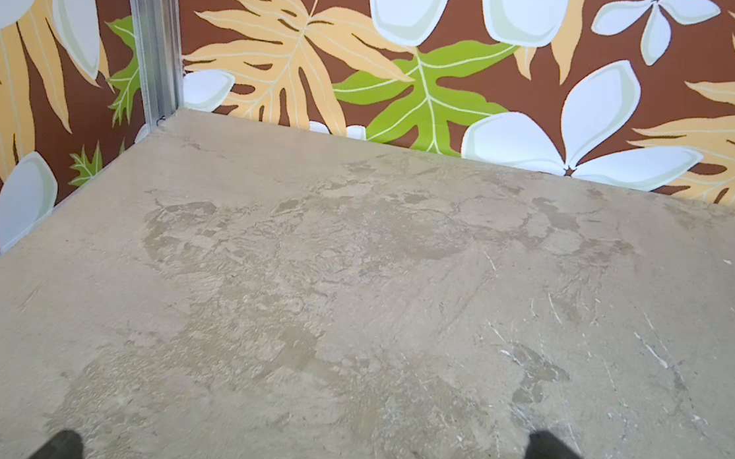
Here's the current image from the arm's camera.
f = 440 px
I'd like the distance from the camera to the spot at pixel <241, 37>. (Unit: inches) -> Close to 19.1 inches.
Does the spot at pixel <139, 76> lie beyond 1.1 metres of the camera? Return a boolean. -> false
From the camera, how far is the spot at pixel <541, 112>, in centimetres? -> It's about 49.7 centimetres away.
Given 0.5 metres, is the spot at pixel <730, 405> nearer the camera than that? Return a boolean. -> true
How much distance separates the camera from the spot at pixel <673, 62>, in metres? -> Approximately 0.460 metres.
